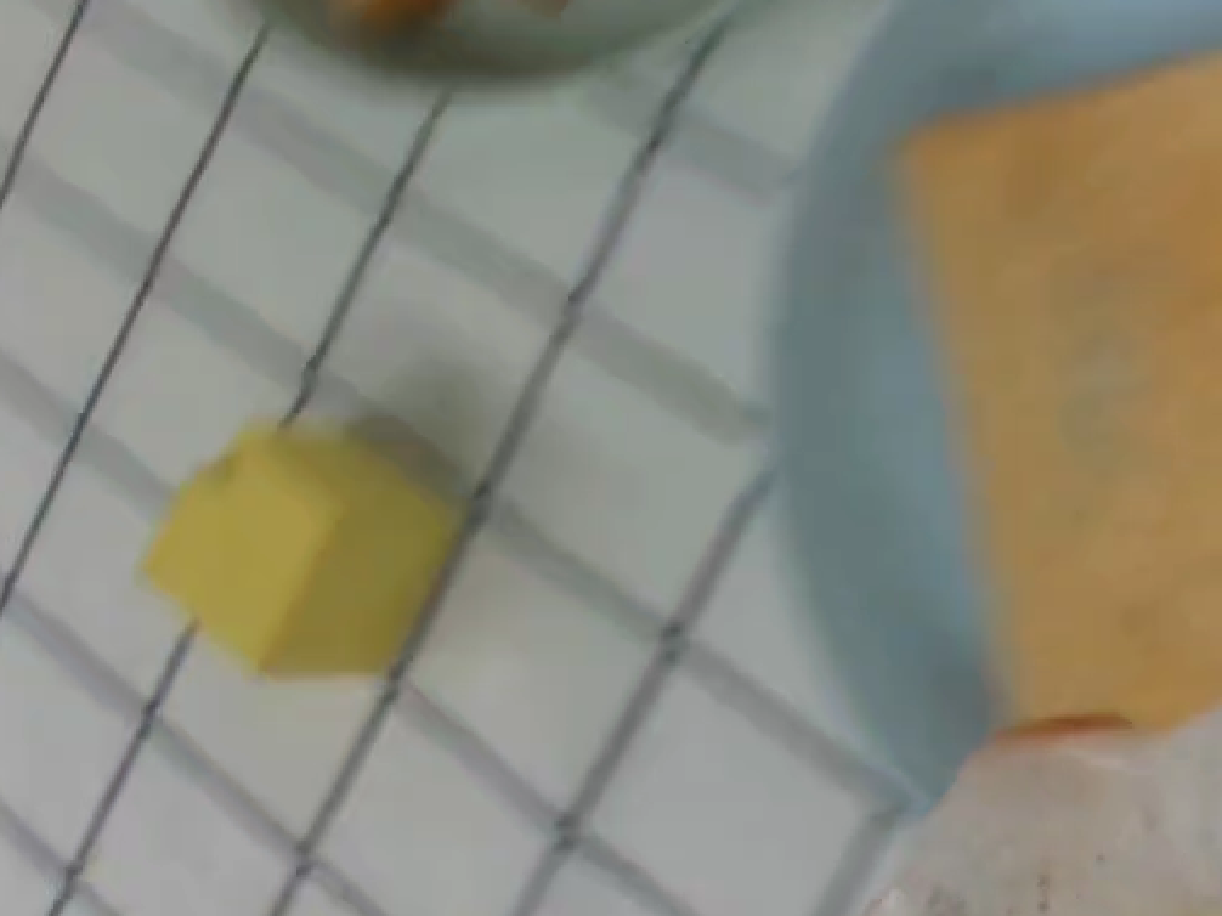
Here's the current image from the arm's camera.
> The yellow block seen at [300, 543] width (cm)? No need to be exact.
Roughly 5 centimetres.
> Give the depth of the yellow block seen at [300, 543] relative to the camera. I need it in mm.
384 millimetres.
